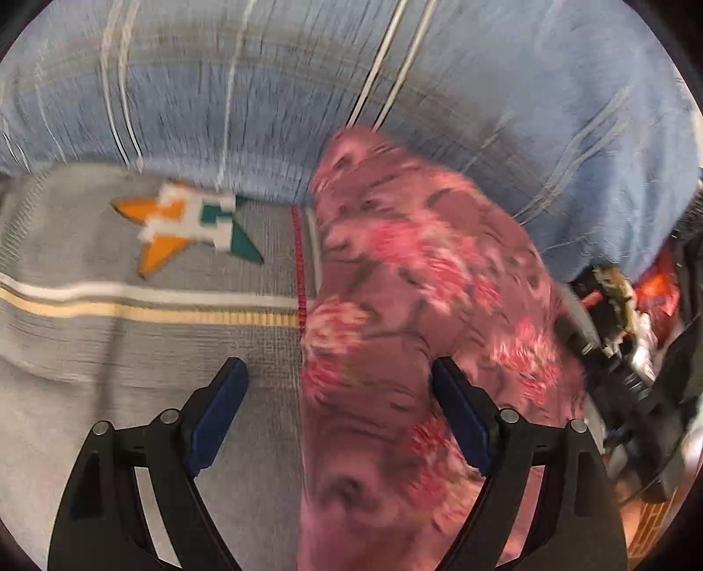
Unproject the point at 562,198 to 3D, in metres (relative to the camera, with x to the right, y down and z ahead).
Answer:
(0.188, -0.078, 0.163)

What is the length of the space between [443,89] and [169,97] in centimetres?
15.7

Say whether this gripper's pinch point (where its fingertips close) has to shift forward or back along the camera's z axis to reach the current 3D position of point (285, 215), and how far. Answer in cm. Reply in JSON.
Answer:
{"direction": "forward", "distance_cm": 6.7}

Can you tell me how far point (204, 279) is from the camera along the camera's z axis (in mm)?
162

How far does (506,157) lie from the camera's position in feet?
0.469

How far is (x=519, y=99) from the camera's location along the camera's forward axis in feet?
0.345

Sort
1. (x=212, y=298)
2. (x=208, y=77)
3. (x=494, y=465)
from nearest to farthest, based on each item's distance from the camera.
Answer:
(x=494, y=465) → (x=208, y=77) → (x=212, y=298)

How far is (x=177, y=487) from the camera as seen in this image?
0.042 m

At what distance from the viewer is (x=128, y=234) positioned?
148 mm

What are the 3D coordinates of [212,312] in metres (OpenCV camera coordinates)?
(-0.081, 0.014, 0.155)

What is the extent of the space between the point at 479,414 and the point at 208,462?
0.084 metres

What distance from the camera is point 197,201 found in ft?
0.576

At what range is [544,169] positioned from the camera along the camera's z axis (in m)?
0.144

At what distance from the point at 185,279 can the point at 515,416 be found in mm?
188

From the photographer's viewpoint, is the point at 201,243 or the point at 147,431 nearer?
the point at 147,431

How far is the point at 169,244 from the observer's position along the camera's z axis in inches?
6.28

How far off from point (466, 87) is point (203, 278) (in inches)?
7.84

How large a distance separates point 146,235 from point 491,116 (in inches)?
9.51

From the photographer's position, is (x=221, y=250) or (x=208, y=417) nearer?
(x=208, y=417)

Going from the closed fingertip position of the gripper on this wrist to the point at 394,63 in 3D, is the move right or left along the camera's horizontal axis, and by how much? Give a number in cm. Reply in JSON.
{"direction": "right", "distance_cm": 2.7}

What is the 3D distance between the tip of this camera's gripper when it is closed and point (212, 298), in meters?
0.092

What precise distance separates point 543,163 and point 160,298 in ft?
0.919

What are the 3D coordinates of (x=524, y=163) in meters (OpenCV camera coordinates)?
(0.129, -0.089, 0.144)

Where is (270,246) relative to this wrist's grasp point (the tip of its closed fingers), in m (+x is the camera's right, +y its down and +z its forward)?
(-0.050, -0.066, 0.056)

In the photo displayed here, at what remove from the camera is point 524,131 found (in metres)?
0.123

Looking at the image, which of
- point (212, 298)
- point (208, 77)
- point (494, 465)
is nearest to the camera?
point (494, 465)

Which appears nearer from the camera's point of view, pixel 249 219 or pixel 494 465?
pixel 494 465
